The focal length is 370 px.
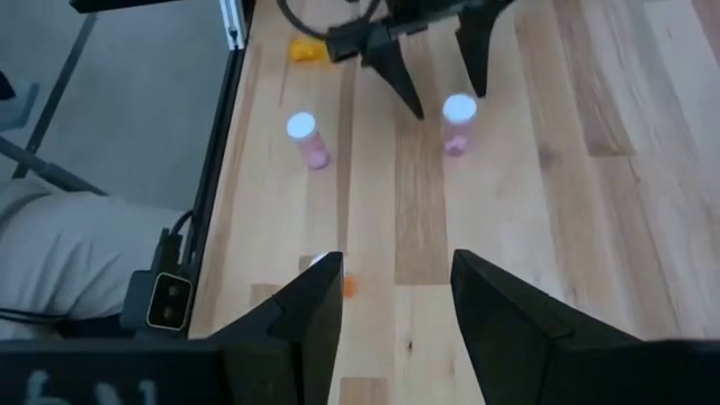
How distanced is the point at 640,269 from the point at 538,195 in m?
0.096

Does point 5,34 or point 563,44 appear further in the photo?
point 5,34

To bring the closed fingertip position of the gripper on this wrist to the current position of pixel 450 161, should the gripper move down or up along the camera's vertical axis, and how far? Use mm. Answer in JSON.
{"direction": "up", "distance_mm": 59}

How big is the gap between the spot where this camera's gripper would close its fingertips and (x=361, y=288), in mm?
215

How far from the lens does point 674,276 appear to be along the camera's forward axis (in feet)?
0.926

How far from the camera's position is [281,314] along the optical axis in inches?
2.60

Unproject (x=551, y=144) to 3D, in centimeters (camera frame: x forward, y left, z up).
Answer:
(34.2, -17.5, 5.5)

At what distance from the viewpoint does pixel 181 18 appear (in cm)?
179.9

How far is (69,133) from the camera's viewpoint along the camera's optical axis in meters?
1.609

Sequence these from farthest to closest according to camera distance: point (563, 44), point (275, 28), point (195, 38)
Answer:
point (195, 38) → point (275, 28) → point (563, 44)

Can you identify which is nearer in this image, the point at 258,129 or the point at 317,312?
the point at 317,312

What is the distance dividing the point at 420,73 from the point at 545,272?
239 mm

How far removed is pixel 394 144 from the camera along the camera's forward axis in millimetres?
368

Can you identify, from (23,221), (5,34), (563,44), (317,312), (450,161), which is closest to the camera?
(317,312)

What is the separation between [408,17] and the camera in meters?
0.312

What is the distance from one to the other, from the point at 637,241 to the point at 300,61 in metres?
0.385

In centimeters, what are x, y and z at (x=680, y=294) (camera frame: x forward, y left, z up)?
(27.7, -24.1, -7.0)

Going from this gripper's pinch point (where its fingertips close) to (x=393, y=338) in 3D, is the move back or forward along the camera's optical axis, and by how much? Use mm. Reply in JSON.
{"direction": "forward", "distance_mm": 188}

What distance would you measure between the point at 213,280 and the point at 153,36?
1922 mm

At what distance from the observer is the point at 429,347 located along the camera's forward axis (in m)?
0.290

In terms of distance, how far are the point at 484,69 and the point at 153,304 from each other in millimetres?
346

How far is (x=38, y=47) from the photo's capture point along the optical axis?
1.895m

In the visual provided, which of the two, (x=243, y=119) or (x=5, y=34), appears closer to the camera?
(x=243, y=119)

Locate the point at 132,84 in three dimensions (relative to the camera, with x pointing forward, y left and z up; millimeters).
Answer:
(1672, 1079, 548)

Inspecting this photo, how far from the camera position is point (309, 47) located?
42.3cm

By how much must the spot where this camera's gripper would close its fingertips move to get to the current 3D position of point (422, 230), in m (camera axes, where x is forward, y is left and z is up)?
(0.220, -0.041, -0.005)

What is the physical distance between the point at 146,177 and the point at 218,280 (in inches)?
52.24
